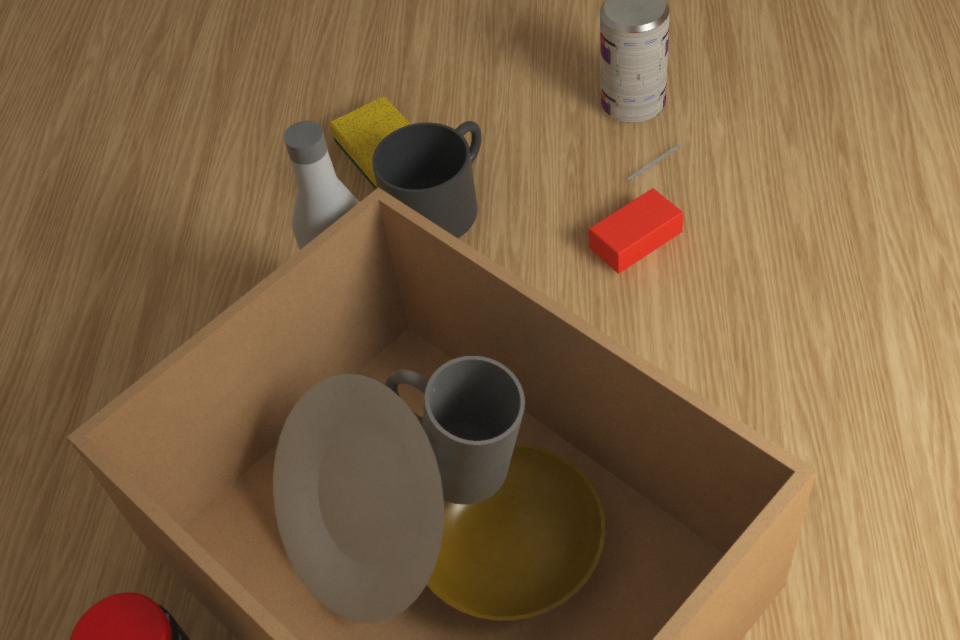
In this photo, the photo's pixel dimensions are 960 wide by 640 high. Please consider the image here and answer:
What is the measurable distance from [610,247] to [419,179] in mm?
221

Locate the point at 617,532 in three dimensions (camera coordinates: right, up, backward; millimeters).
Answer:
(107, -165, -887)

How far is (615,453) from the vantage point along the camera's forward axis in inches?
35.03

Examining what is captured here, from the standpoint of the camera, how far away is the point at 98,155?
1214 mm

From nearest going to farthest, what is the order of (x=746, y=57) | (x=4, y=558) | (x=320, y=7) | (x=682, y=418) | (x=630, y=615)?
(x=682, y=418) < (x=630, y=615) < (x=4, y=558) < (x=746, y=57) < (x=320, y=7)

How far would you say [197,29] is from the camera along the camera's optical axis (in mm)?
1331

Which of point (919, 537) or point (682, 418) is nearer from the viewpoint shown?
point (682, 418)

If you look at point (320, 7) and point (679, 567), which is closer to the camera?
point (679, 567)

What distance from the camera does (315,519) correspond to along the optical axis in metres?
0.890

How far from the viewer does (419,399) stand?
98.1 cm

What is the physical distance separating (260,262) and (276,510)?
0.287 meters

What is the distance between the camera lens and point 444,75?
4.069 feet

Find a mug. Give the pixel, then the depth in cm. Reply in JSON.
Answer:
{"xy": [429, 167], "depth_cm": 112.9}

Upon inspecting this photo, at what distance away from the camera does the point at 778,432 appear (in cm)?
93.1

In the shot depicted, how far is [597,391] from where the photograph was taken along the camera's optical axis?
2.764 feet

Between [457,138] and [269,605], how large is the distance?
0.460 metres

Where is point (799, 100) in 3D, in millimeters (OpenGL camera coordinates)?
(325, 223, -1165)

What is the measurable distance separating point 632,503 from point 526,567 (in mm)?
100
